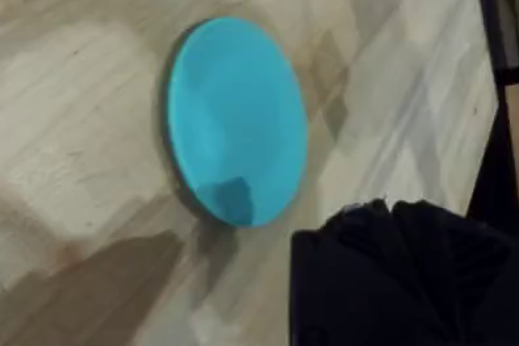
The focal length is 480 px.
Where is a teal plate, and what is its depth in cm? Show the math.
Pixel: (235, 105)
Edge pixels: (237, 19), (237, 225)
Size in the image = 225 - 19 = 206 px
Real size: about 11.2 cm
Depth = focal length * real size / size in the image = 480 * 11.2 / 206 = 26.1 cm
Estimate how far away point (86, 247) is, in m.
0.190
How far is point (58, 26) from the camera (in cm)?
18.6
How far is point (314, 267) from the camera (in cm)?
14.9
